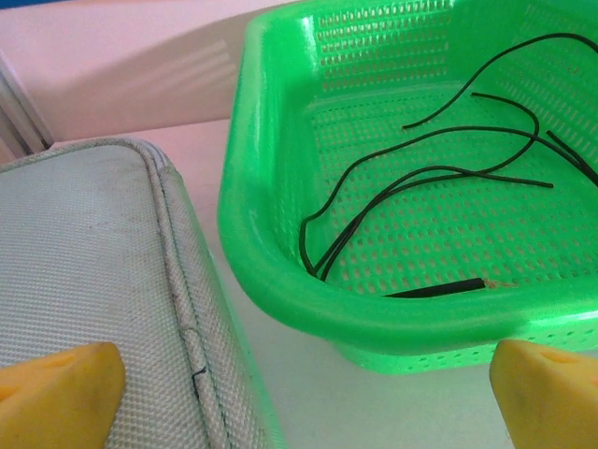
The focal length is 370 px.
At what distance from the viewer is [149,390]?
0.098 meters

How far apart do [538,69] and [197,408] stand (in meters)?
0.359

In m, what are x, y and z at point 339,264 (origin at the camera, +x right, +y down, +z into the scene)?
(0.025, 0.025, 0.229)

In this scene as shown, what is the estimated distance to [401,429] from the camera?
161 millimetres

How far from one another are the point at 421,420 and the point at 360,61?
336 millimetres

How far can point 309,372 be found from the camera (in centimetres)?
18.5

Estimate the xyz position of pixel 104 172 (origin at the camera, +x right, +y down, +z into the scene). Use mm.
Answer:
(-96, -25, 179)

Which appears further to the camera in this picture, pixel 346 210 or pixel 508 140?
pixel 508 140

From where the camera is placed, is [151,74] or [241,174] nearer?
[241,174]

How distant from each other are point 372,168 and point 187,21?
0.258 metres

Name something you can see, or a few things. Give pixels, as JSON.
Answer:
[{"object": "black cables", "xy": [467, 170]}]

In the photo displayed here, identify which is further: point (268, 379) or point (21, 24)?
point (21, 24)

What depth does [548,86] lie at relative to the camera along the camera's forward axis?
296 millimetres

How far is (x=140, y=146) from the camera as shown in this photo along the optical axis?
0.638 feet

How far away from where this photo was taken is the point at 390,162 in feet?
0.994

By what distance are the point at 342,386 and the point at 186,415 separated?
0.103 meters

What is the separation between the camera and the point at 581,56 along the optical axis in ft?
0.872

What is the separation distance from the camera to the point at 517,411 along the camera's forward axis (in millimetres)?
84
